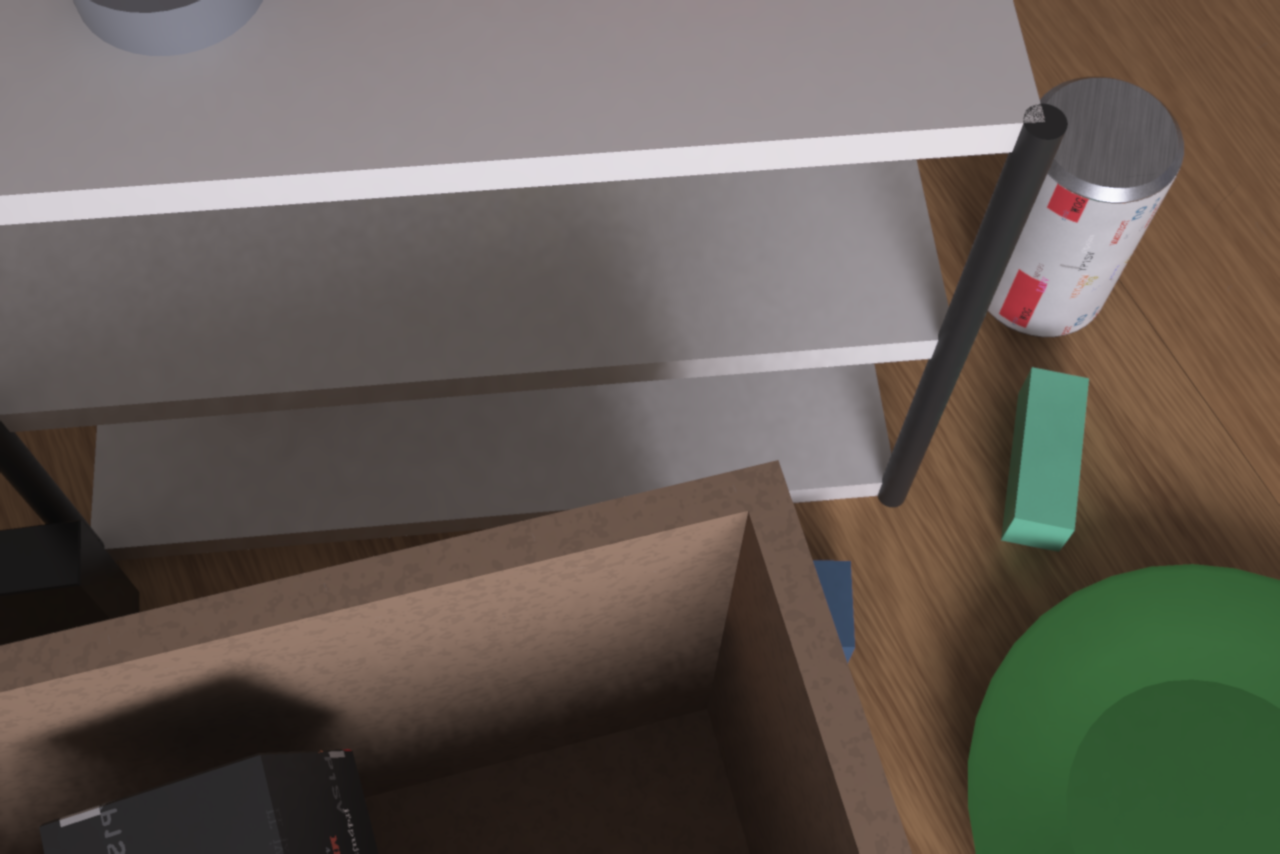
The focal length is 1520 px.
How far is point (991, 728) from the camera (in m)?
0.631
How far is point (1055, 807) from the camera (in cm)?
63.3
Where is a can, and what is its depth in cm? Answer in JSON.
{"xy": [1089, 205], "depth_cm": 63.8}
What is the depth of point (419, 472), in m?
0.687
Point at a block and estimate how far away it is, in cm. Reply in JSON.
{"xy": [1045, 460], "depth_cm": 68.2}
